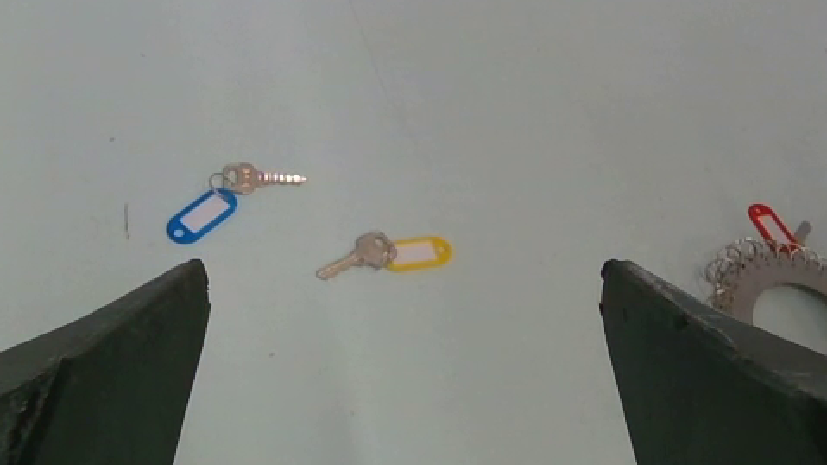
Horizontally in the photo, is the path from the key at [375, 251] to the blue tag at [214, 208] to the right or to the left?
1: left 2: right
1
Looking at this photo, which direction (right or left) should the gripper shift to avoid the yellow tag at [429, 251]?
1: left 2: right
1
